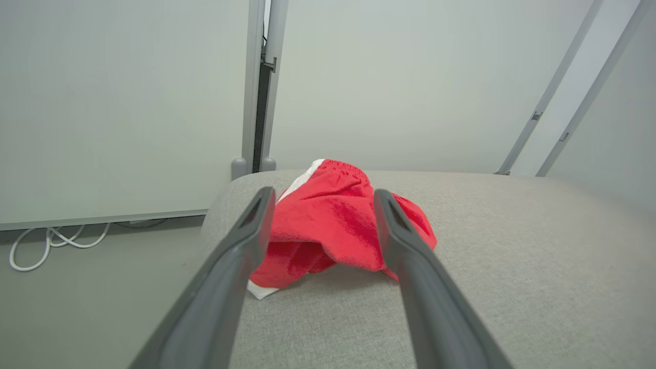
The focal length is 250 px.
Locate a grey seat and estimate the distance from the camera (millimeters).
(x=513, y=257), 311 millimeters
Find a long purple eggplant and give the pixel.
Not found
